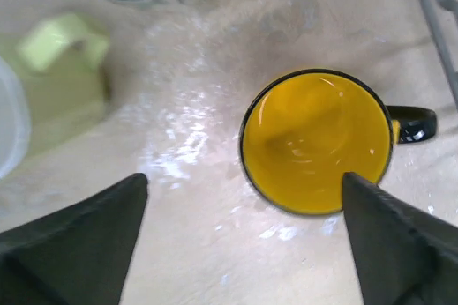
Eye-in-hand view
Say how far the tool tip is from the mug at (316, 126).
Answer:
About 0.141 m.
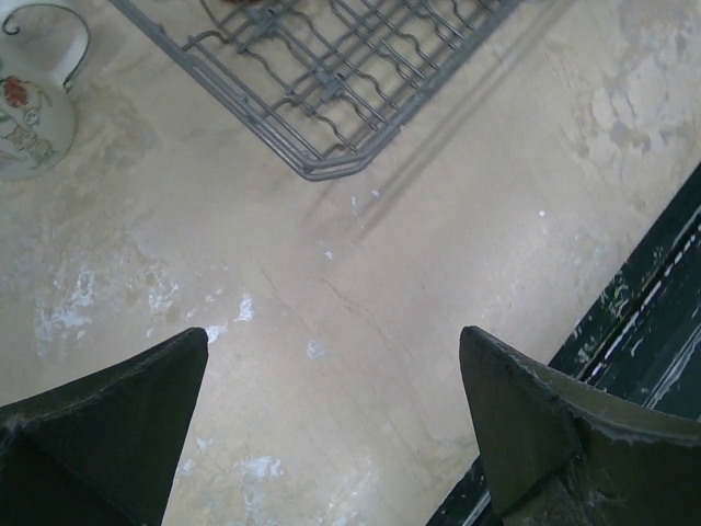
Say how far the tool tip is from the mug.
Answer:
About 0.314 m.
